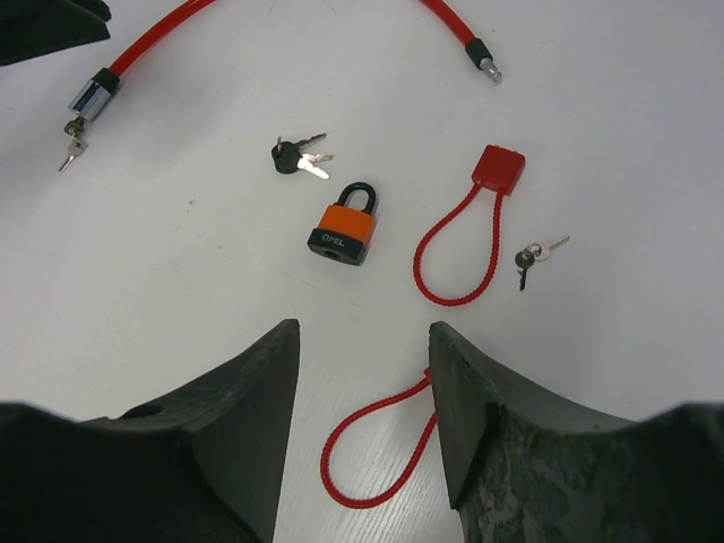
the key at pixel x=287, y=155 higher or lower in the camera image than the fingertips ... higher
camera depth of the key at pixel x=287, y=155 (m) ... 0.40
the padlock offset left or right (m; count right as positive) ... -0.02
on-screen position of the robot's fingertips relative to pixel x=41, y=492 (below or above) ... above
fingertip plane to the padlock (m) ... 0.17
